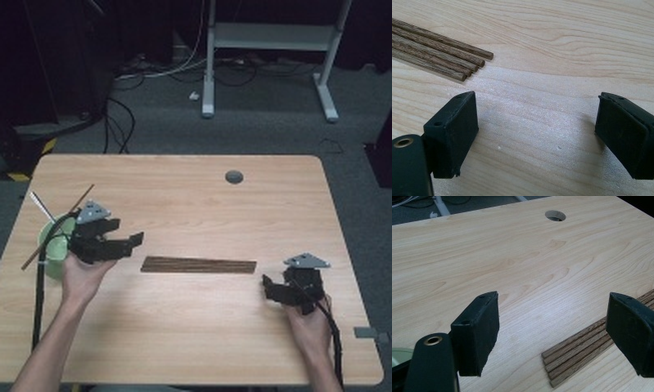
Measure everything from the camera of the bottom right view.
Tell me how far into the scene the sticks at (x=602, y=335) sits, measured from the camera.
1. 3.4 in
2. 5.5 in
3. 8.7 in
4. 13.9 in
3. 8.7 in
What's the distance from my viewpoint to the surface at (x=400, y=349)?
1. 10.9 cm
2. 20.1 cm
2. 20.1 cm
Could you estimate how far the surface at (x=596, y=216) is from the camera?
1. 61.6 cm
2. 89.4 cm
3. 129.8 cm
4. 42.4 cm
4. 42.4 cm
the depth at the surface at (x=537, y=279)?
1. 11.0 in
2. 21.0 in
1. 11.0 in
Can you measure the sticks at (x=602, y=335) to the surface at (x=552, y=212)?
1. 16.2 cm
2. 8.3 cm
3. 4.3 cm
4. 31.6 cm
4. 31.6 cm
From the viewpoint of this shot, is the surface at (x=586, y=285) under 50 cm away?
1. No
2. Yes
2. Yes
